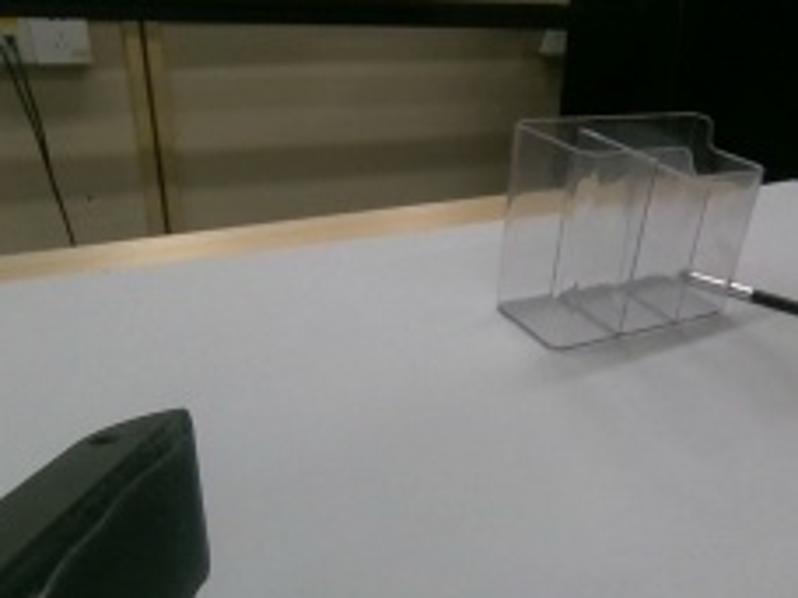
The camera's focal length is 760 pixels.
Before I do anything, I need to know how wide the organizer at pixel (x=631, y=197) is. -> 131 millimeters
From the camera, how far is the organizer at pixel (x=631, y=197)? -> 354 millimeters
